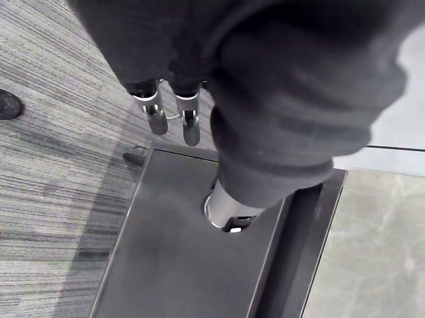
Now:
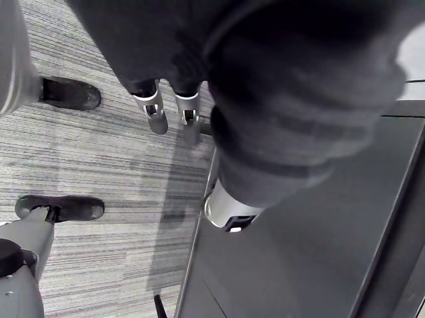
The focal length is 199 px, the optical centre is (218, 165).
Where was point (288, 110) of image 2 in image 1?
on the gripper
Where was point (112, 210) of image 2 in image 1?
[10, 243]
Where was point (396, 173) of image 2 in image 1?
[264, 224]
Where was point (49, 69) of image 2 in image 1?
out of view
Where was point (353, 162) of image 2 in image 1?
hidden
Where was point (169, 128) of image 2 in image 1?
[101, 155]
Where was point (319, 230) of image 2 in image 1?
[206, 279]
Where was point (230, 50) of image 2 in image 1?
on the gripper
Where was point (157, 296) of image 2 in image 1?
out of view
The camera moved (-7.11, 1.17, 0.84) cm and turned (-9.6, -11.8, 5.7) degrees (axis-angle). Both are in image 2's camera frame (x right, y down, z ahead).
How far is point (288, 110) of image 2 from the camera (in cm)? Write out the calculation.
Match in image 1: it moves with the camera, so can't triangulate
Estimated depth ≈ 5.0 cm
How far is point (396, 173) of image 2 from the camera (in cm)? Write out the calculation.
Match in image 1: (264, 224)
Lens distortion: small
Without the rotation = (264, 224) rotated by (9.6, 11.8, -5.7) degrees = (312, 185)
Parallax in x = 312 − 396 = -84 px
Pixels from centre = 312 − 218 = 94 px
Depth = (focal length × move right − pixels from centre × move ahead) ÷ parallax = (199 × (-7.11) − 94 × 0.84) ÷ (-84) = (-1414.89 − 78.96) ÷ (-84) = -1493.85 ÷ (-84) = 17.8 cm
